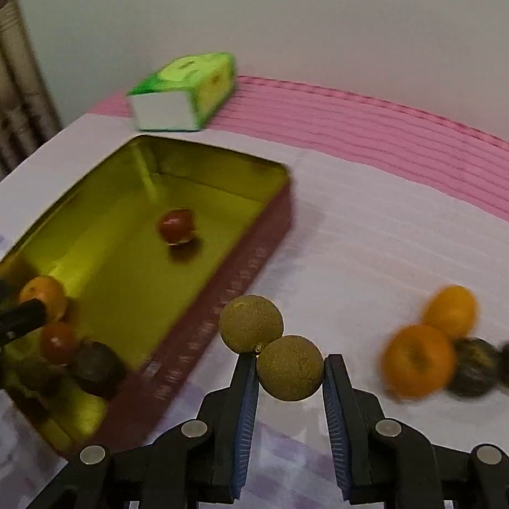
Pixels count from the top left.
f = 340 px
### The tray at pixel (x=114, y=245) sits toward which compass direction, west or east, if this photo was taken with the camera level and looking north?
west

### Hit the tray at pixel (x=114, y=245) from its left side, as seen in the image: would it move toward the picture's middle?
yes

